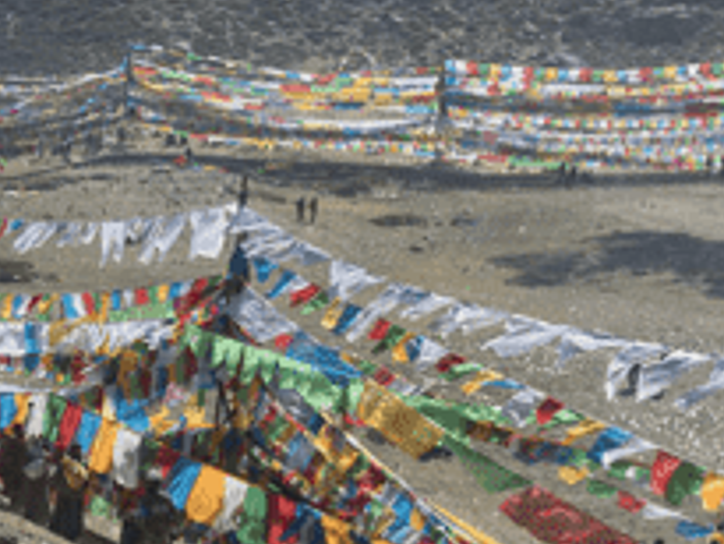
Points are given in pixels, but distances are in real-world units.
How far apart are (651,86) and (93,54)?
1686 centimetres

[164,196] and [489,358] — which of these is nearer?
[489,358]

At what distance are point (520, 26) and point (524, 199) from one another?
772 inches

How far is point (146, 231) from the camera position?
69.6 feet

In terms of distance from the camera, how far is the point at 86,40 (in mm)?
50470

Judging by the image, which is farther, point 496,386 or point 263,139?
point 263,139

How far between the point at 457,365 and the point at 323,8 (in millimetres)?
42542

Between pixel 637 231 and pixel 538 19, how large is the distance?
2333 cm

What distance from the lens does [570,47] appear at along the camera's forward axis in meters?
56.0

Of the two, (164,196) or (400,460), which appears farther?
(164,196)

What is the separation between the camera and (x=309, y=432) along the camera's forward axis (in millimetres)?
12967

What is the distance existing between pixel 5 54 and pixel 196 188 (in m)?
15.2

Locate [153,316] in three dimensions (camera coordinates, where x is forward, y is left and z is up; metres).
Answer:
(16.19, 2.15, -0.46)

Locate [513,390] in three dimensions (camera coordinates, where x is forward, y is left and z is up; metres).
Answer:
(15.29, -1.40, -1.12)

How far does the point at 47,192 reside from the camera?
35.0 m

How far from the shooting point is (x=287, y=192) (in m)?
38.6

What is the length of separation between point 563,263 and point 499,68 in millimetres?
15278

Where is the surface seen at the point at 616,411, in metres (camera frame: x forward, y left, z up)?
(23.52, -3.59, -2.01)

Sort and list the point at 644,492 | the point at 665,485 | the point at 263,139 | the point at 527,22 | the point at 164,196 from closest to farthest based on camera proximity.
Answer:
the point at 665,485
the point at 644,492
the point at 164,196
the point at 263,139
the point at 527,22

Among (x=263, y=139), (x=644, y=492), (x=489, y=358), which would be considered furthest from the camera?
(x=263, y=139)

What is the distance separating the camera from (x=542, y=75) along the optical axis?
4638cm

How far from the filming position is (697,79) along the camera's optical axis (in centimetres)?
4699

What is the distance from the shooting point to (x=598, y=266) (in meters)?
33.0
